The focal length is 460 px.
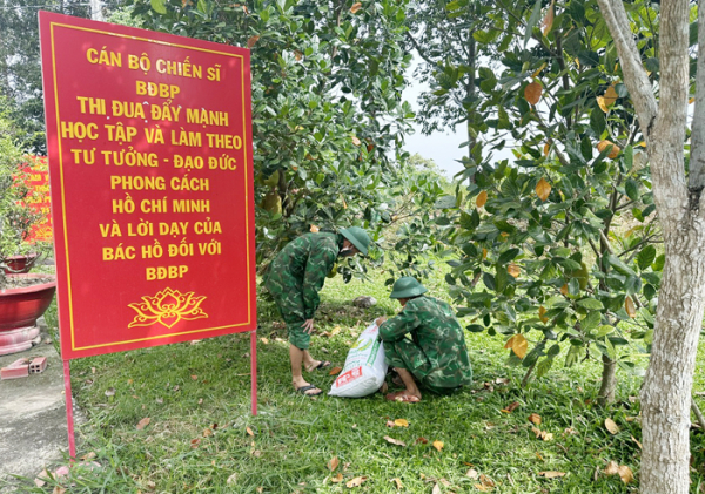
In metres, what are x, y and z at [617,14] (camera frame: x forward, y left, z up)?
(2.00, -1.16, 1.02)

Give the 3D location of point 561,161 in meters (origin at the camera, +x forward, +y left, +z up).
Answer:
(2.87, -1.31, 0.54)

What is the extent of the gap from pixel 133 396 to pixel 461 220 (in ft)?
9.38

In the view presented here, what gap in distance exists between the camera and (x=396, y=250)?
16.9ft

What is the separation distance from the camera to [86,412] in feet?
11.0

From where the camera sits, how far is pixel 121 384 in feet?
12.5

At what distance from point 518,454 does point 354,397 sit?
125 centimetres

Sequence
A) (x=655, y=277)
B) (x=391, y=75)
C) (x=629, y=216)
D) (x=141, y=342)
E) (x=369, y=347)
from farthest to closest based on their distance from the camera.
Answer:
(x=629, y=216)
(x=391, y=75)
(x=369, y=347)
(x=141, y=342)
(x=655, y=277)

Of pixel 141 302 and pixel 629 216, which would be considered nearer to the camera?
pixel 141 302

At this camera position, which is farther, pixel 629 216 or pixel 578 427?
pixel 629 216

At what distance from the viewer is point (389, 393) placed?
11.8ft

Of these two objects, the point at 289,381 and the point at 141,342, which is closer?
the point at 141,342

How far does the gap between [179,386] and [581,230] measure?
3.20 metres

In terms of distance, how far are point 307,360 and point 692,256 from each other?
9.96 ft

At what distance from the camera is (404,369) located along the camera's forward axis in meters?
3.49

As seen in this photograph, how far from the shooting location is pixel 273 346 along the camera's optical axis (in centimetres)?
457

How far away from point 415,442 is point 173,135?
97.7 inches

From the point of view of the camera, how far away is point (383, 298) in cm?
645

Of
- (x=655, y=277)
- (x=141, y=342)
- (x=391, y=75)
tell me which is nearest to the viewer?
(x=655, y=277)

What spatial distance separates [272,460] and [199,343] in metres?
2.41

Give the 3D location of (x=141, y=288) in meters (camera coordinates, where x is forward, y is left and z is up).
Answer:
(2.85, 1.32, -0.26)

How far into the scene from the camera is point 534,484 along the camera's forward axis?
253cm

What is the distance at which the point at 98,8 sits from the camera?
46.0 feet
